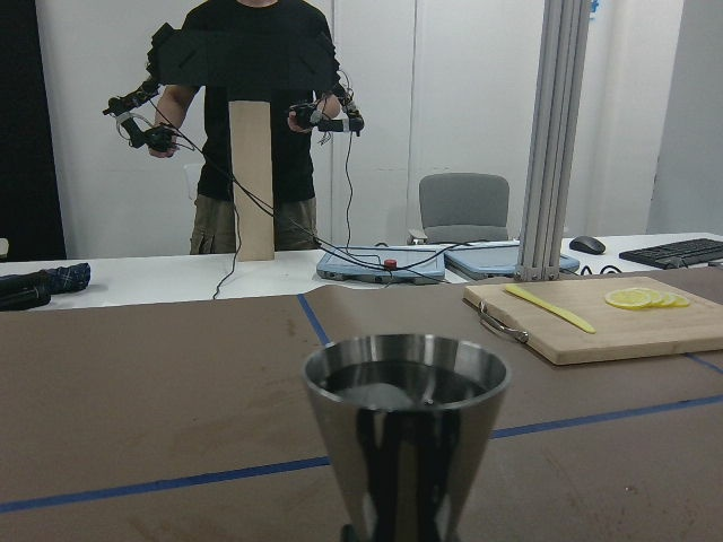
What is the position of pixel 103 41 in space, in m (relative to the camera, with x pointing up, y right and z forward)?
(0.995, -1.104, 2.234)

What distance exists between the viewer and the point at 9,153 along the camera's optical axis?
6.949ft

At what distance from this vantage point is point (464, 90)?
278.8 cm

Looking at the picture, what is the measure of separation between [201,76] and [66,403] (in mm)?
947

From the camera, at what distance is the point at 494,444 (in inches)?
16.86

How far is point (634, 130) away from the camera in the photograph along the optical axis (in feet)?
8.425

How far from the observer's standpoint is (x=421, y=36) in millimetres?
2637

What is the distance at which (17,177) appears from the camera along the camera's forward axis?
2.148 m

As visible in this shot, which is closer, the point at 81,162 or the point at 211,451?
the point at 211,451

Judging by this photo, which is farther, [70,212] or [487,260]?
[70,212]

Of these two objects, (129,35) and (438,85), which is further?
(438,85)

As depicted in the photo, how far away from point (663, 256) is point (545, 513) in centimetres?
130.4

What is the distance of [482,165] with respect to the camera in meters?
2.946

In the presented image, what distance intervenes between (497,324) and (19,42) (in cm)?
226.5

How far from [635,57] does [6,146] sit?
9.299 feet

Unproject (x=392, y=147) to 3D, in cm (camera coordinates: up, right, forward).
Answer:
(66.5, 15.9, 275.6)

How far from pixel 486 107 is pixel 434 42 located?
0.452 m

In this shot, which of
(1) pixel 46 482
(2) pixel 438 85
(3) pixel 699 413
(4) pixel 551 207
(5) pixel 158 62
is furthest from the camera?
(2) pixel 438 85

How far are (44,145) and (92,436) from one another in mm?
2156

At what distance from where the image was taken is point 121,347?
0.593 meters

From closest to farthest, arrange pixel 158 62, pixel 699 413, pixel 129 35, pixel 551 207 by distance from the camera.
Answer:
pixel 699 413
pixel 551 207
pixel 158 62
pixel 129 35

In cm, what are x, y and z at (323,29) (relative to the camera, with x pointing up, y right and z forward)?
(78.9, -12.4, 169.7)

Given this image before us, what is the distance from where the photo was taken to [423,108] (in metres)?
2.744
